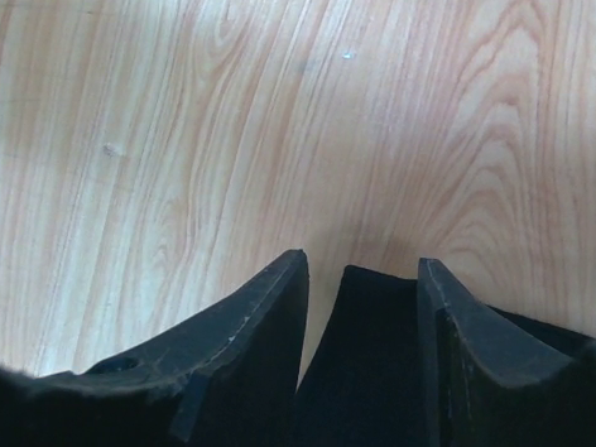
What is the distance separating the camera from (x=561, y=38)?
0.483 ft

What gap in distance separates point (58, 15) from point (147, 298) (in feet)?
0.287

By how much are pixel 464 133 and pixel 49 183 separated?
122mm

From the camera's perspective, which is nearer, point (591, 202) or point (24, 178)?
point (591, 202)

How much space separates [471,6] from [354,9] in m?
0.035

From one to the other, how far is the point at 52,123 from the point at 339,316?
0.333 ft

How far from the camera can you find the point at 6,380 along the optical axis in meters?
0.042

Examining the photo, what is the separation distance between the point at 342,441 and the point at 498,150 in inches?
3.73

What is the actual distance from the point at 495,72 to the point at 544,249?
5.4cm

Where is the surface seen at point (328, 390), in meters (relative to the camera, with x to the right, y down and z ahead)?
(0.009, 0.048, 0.157)

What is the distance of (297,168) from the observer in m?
0.160

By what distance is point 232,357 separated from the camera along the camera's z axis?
84mm

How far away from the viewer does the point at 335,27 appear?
0.516 feet

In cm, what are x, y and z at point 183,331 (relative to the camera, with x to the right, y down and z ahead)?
(-1.9, 1.8, 9.8)

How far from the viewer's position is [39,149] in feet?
0.560

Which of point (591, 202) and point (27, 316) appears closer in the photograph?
point (591, 202)

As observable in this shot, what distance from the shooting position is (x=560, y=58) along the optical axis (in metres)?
0.148

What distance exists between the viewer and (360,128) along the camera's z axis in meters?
0.157

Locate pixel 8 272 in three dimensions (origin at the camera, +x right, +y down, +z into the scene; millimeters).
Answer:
(-83, 14, 173)

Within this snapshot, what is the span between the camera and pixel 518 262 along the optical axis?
0.495ft
